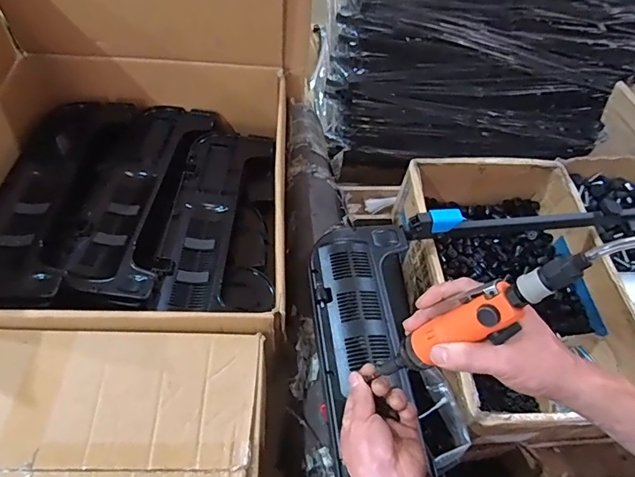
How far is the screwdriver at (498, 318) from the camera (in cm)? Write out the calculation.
Edge pixels: (378, 372), (590, 258)
True size parallel to the image plane ≈ 22.3 cm
Size in the image = √((590 − 378)² + (372 − 258)²) = 241 px
Focal length ≈ 440 px
Depth = focal length × true size / size in the image = 440 × 22.3 / 241 = 40.7 cm
